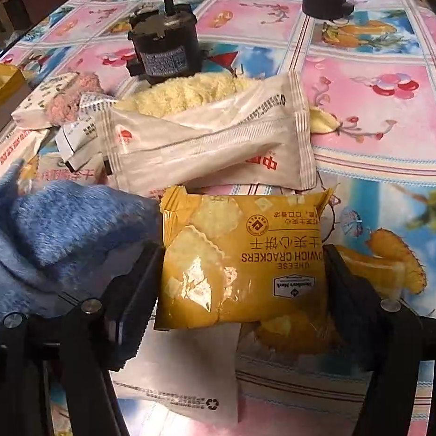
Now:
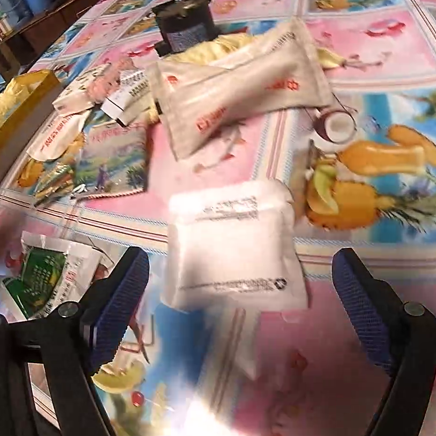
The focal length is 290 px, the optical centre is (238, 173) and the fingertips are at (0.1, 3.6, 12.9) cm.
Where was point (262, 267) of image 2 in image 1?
[196, 385]
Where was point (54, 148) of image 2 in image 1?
[7, 167]
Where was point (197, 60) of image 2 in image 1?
[163, 106]
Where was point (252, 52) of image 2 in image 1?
[228, 111]
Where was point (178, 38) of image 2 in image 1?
[152, 61]
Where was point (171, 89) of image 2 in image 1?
[123, 148]
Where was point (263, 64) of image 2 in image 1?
[237, 137]
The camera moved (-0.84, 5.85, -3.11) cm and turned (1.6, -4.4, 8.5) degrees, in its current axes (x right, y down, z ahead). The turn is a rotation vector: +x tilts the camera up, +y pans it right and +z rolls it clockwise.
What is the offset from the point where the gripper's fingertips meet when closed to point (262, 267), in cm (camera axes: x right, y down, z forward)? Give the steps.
In image 1: (196, 385)
Lens distortion: too large to triangulate
Estimated depth ~ 13.9 cm
Right of the camera ~ 1.2 cm
Down from the camera ~ 4.7 cm
From the fingertips = (right, down, depth) - fingertips = (1.2, 4.7, 13.9) - (0.1, 3.6, 12.9) = (1.1, 1.1, 1.0) cm
Between the fingers? maybe
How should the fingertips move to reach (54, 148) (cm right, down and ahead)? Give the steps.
In image 1: (7, 167)
Lens distortion: too large to triangulate
Estimated depth ~ 25.3 cm
Right of the camera ~ -18.9 cm
Down from the camera ~ -2.5 cm
From the fingertips = (right, down, depth) - fingertips = (-18.9, -2.5, 25.3) - (0.1, 3.6, 12.9) = (-19.0, -6.1, 12.4) cm
Between the fingers? no
